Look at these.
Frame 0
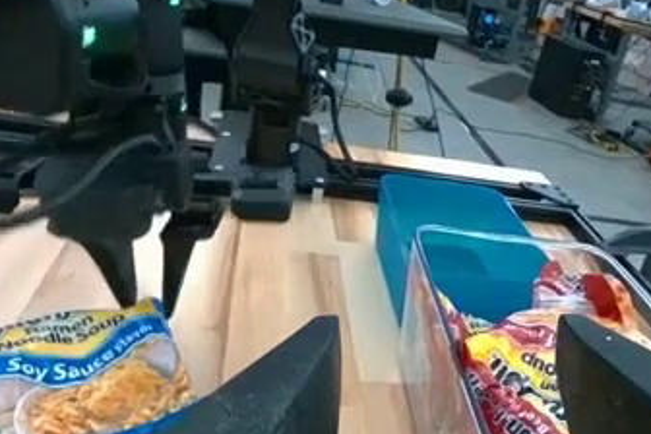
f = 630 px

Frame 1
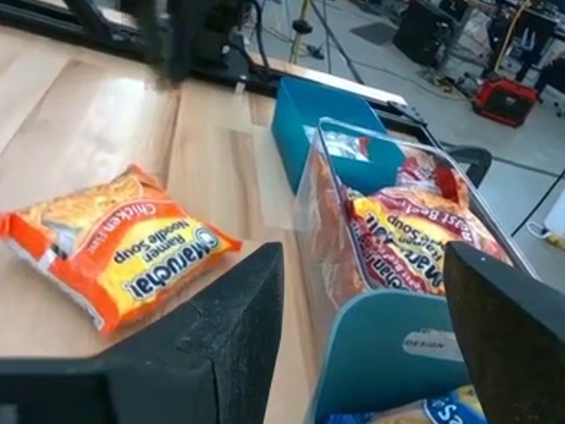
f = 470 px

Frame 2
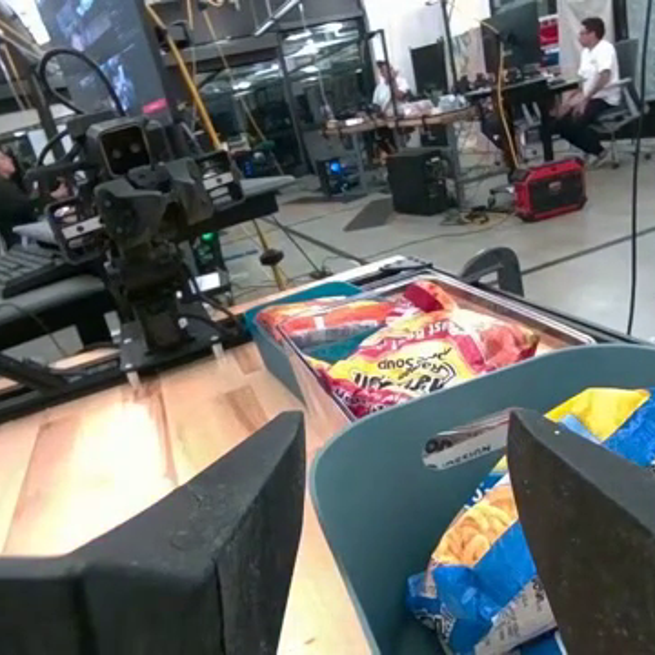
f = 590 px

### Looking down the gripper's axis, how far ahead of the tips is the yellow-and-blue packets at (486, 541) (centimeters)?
7.4 cm

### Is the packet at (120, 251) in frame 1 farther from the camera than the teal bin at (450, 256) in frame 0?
no

